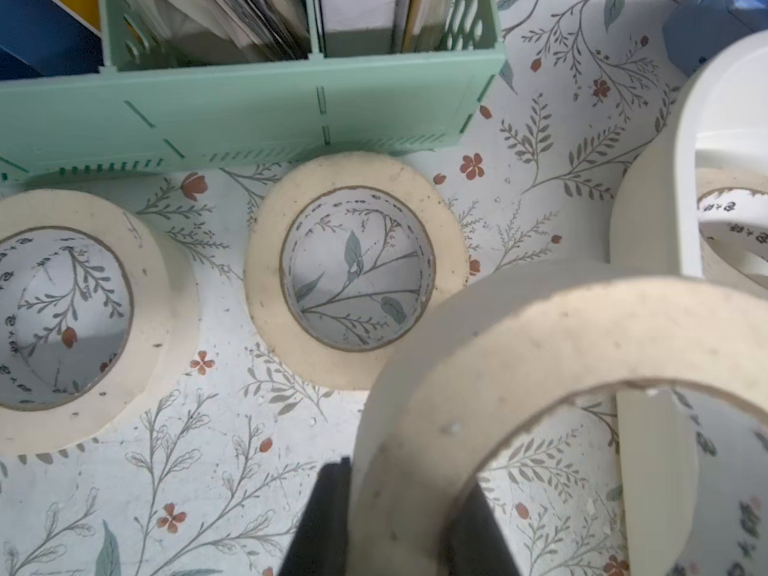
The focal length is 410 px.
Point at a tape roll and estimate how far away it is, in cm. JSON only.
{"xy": [355, 257], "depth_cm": 24.4}
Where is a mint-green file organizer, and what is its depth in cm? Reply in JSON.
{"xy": [142, 116], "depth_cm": 18.1}
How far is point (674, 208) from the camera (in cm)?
17.6
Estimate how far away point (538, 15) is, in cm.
28.1
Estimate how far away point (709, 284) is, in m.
0.073
